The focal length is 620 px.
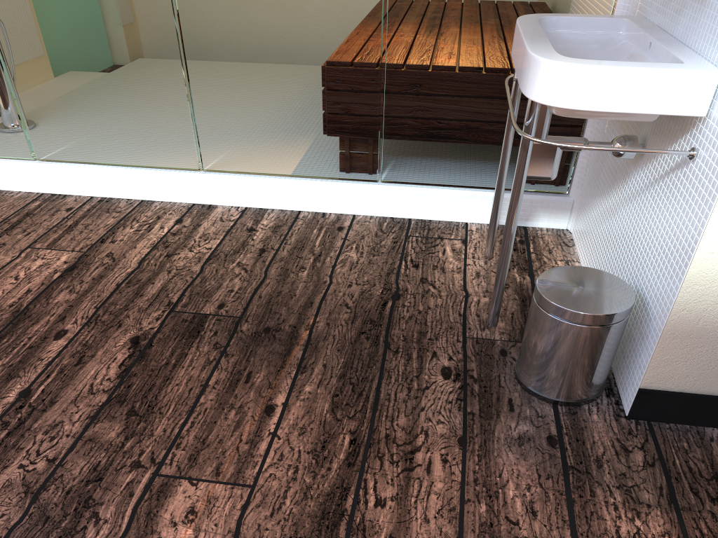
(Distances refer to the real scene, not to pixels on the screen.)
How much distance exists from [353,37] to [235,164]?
654 mm

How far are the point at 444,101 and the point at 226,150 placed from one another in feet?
2.71

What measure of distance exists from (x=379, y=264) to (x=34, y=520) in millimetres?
1223

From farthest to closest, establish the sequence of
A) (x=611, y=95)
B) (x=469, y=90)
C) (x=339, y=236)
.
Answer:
1. (x=339, y=236)
2. (x=469, y=90)
3. (x=611, y=95)

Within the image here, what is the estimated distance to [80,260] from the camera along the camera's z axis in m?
2.06

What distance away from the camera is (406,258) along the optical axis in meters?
2.09

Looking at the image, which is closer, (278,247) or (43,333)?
(43,333)

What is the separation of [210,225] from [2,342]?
2.71 ft

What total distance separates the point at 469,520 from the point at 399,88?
1.44m

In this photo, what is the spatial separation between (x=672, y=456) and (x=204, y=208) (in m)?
1.80

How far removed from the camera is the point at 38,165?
8.07ft

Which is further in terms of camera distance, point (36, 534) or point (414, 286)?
point (414, 286)

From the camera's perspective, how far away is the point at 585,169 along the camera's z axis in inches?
83.9

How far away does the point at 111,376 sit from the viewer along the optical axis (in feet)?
5.15

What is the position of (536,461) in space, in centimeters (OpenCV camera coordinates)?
(39, 37, 135)

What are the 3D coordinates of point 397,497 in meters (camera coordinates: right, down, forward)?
(0.08, 0.42, 1.28)

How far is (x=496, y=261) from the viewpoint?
2080 mm

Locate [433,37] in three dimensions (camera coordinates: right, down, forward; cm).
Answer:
(24, -82, 200)

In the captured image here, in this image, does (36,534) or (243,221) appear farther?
(243,221)

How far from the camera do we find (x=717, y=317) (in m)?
1.26

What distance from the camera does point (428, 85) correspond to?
82.0 inches

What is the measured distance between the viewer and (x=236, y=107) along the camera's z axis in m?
2.22

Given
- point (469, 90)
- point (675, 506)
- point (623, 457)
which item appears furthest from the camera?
point (469, 90)
